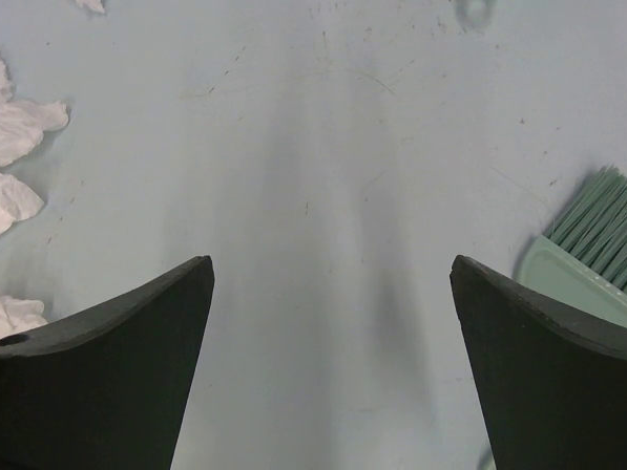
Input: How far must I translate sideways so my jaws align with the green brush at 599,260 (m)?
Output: Right by 0.156 metres
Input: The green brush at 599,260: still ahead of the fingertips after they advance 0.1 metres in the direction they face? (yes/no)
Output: No
